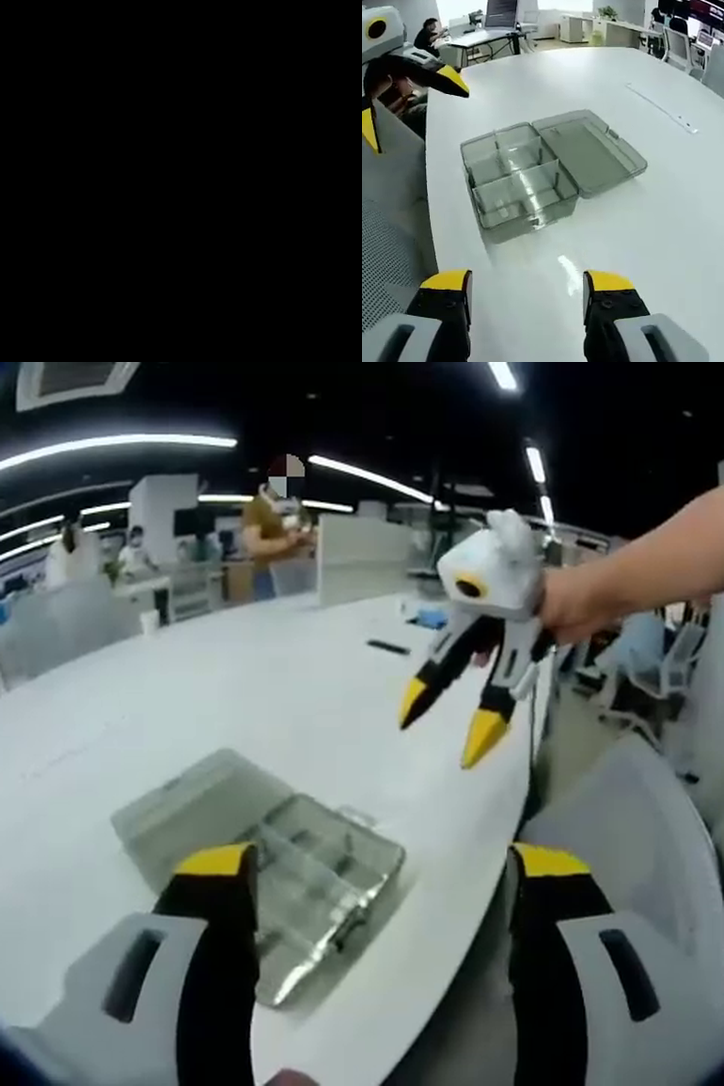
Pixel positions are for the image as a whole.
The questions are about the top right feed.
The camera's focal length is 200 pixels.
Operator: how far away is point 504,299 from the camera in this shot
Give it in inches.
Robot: 7.5 in from the camera.
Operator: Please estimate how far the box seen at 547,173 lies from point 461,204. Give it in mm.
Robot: Close to 134 mm.
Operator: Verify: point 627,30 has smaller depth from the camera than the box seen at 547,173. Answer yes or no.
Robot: no
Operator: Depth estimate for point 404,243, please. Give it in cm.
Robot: I'd say 22.1 cm.
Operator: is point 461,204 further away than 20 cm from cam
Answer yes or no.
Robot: yes
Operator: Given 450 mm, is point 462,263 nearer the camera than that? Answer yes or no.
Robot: yes
